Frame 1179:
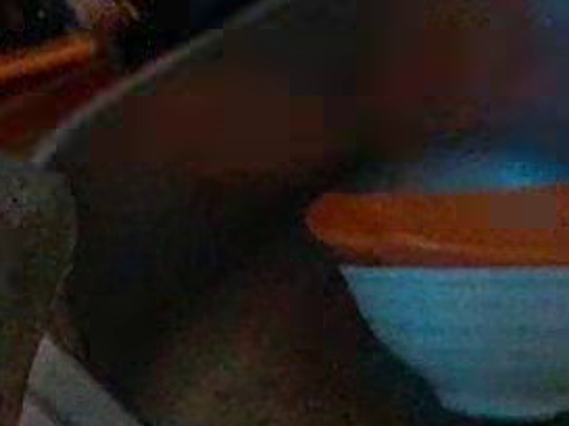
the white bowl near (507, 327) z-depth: 35.5 cm
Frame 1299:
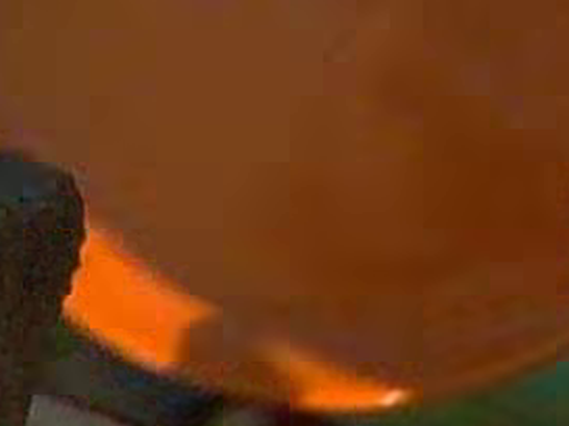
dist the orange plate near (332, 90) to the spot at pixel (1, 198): 17.2 cm
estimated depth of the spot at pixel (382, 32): 25.2 cm
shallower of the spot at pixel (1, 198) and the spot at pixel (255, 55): the spot at pixel (1, 198)
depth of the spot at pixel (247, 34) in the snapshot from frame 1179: 40.2 cm
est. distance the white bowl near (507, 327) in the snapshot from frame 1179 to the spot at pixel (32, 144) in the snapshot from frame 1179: 20.8 cm
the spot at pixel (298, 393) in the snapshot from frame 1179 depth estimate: 42.4 cm
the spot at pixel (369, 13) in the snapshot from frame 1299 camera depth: 25.4 cm
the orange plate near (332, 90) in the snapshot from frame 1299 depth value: 24.8 cm
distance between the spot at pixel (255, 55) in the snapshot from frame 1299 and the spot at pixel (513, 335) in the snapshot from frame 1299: 12.5 cm
